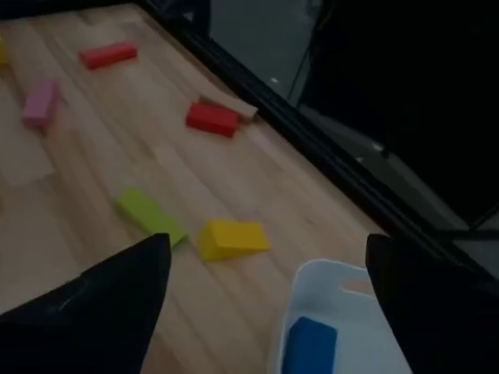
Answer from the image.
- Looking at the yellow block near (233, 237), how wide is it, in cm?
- 3.4 centimetres, roughly.
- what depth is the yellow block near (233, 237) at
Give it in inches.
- Roughly 12.1 inches from the viewpoint.
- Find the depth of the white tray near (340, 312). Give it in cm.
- I'd say 28.3 centimetres.
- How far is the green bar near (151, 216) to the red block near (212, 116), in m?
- About 0.159 metres.
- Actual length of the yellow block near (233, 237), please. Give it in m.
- It's 0.065 metres long.
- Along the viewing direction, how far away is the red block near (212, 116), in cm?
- 41.1 centimetres, roughly.
